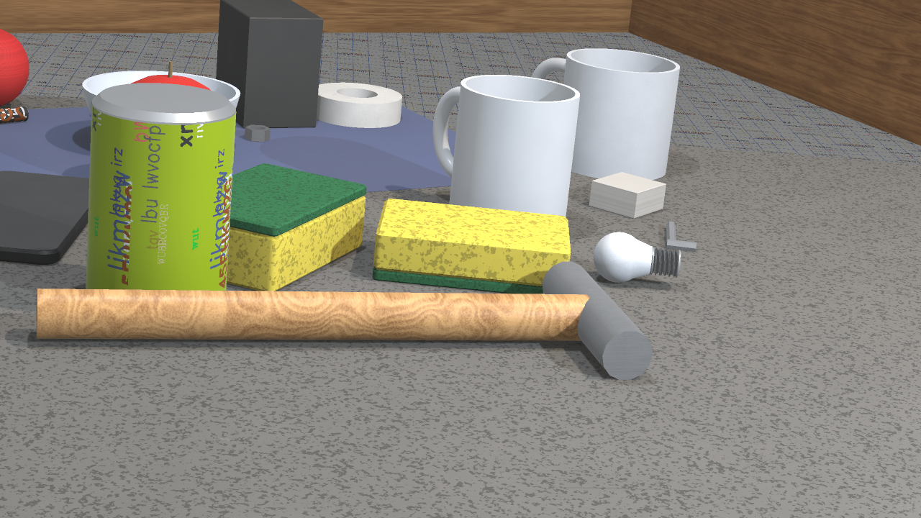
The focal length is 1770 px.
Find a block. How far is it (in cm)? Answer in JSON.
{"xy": [627, 195], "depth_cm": 118.4}
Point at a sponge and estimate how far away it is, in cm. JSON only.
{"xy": [468, 247], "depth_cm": 100.4}
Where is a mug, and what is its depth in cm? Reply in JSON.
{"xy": [509, 143], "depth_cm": 109.1}
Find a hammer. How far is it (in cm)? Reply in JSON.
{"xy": [357, 316], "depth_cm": 90.2}
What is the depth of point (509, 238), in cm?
101.5
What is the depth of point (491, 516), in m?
0.74
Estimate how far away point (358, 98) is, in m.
1.36
